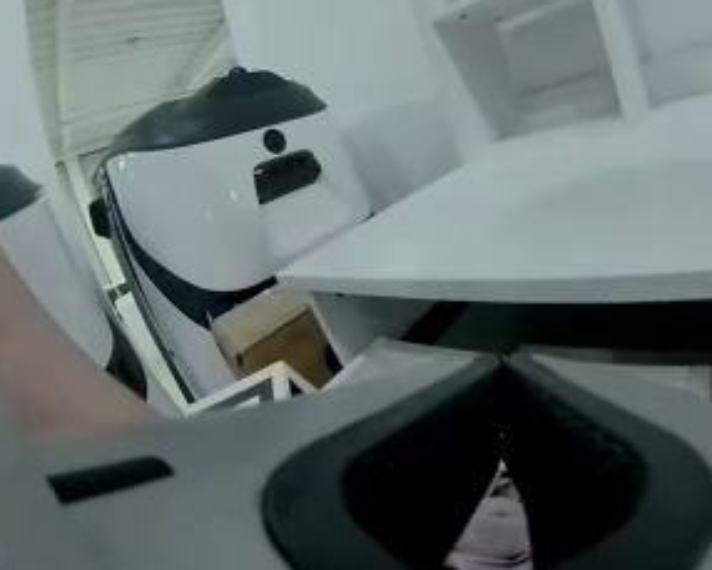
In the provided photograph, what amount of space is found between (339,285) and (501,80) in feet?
1.74

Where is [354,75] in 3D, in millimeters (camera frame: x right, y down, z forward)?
(-31, -526, 893)

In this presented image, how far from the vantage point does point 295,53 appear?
1.04m

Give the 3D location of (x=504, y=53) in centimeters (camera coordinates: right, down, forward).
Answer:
(26.3, -44.2, 59.0)

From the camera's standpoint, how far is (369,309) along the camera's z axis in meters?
0.46

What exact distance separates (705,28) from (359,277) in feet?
2.17

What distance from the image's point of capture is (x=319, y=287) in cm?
35.7

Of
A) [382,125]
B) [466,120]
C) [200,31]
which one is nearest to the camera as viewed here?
[466,120]

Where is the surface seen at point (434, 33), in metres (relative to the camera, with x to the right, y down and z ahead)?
(0.099, -0.384, 0.491)

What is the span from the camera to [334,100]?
996 mm

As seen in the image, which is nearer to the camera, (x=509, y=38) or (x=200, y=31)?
(x=509, y=38)

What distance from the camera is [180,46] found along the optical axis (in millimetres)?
3308

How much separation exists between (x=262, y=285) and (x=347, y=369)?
1.188 feet

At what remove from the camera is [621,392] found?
75 mm

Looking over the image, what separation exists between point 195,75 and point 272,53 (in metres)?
3.71

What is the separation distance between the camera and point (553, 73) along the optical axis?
0.54 meters

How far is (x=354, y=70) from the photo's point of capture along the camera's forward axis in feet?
2.90

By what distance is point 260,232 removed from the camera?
72.5 cm

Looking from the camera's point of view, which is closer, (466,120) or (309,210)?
(466,120)

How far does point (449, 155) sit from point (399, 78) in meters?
0.22

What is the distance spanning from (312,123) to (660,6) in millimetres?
749

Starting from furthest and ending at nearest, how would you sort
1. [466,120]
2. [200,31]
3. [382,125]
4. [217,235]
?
[200,31] > [382,125] > [217,235] > [466,120]
